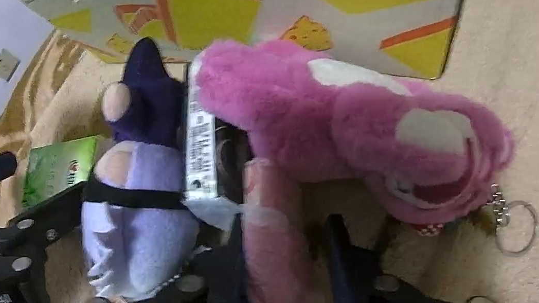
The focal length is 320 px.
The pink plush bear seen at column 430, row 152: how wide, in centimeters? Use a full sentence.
The span of the pink plush bear seen at column 430, row 152 from edge to edge is 4.1 centimeters.
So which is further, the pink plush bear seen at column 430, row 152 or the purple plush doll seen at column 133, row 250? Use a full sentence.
Given the pink plush bear seen at column 430, row 152 and the purple plush doll seen at column 133, row 250, the farther one from the lens is the purple plush doll.
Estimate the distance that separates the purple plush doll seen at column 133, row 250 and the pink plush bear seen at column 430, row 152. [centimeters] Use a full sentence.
Going straight from the purple plush doll seen at column 133, row 250 to the pink plush bear seen at column 430, row 152 covers 9.8 centimeters.
